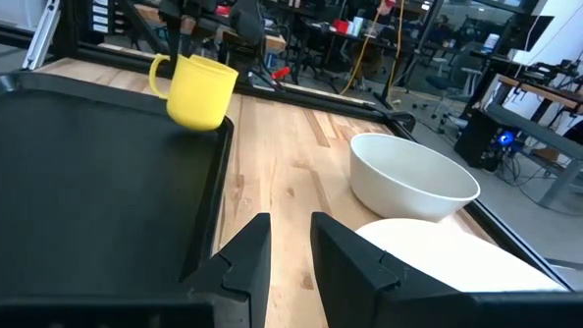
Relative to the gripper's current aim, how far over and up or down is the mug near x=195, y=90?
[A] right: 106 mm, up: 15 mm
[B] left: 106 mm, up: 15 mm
B
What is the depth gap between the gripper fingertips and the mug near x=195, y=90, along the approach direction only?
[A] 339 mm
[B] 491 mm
A
